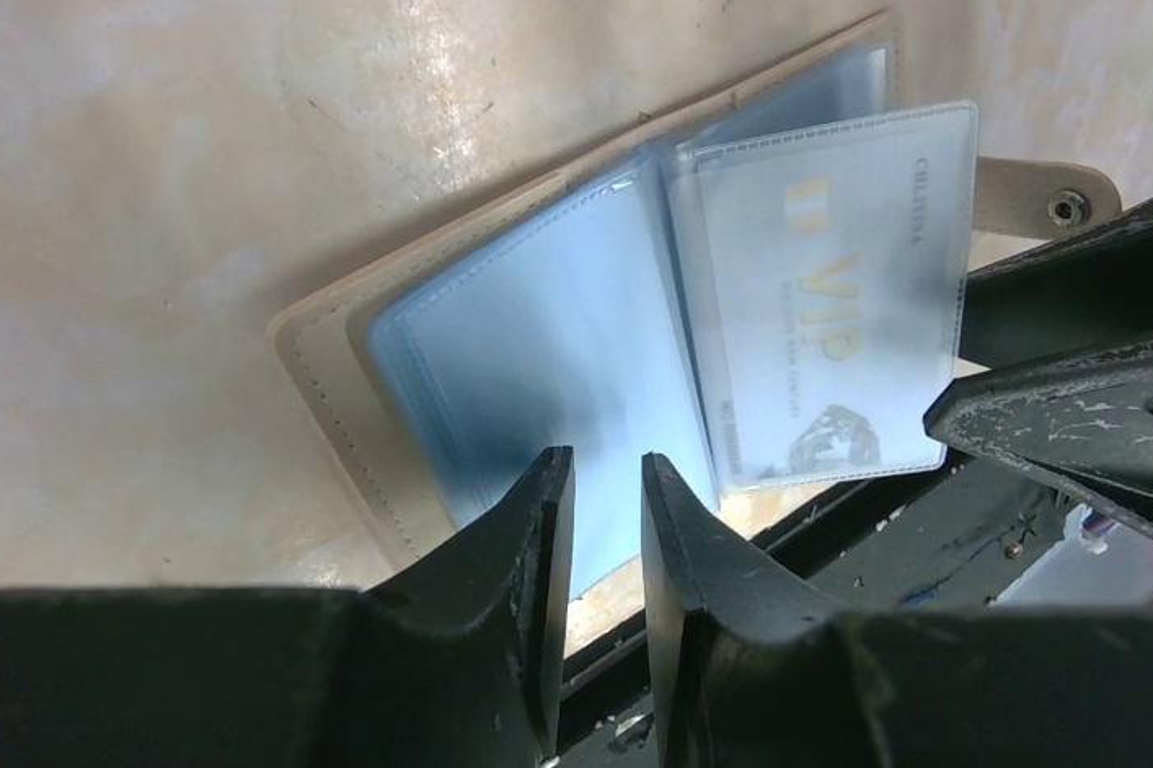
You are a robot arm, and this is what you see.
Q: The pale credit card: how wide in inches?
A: Probably around 2.3 inches.
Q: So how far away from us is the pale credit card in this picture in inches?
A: Around 5.7 inches.
